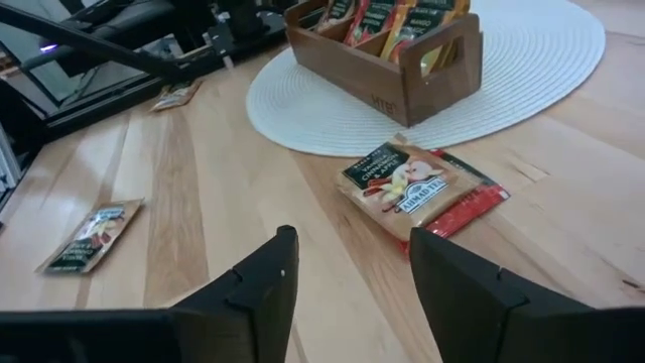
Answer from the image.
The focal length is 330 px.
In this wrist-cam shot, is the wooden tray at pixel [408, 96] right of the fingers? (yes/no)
yes
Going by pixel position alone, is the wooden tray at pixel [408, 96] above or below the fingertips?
above
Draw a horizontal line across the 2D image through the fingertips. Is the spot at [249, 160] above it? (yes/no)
yes
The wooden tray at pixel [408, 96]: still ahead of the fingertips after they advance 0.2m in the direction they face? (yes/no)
no
